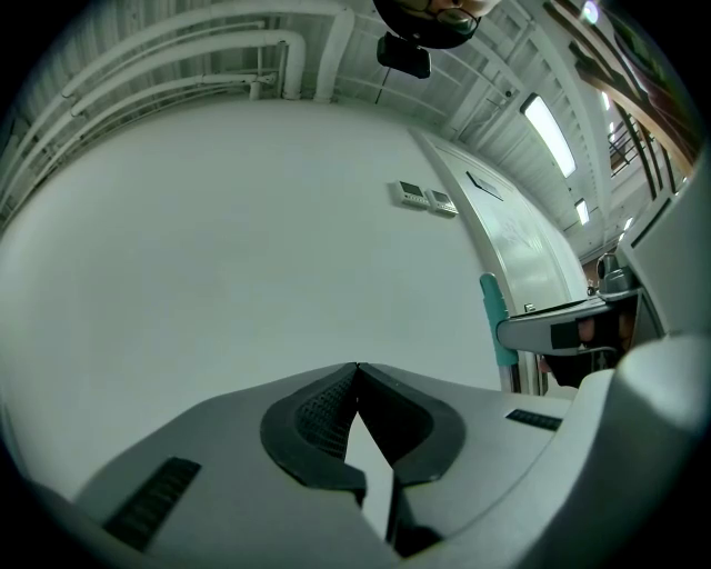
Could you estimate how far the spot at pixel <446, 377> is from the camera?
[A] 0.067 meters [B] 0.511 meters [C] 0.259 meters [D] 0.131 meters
C
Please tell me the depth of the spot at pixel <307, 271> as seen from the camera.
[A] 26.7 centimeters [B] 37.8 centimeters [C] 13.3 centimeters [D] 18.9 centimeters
A
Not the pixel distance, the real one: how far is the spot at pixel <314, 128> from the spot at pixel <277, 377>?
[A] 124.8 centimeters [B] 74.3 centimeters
B
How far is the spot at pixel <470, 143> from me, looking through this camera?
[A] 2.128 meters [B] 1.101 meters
B
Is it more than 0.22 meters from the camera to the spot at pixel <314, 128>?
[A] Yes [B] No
A
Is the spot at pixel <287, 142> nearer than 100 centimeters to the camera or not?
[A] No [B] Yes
B
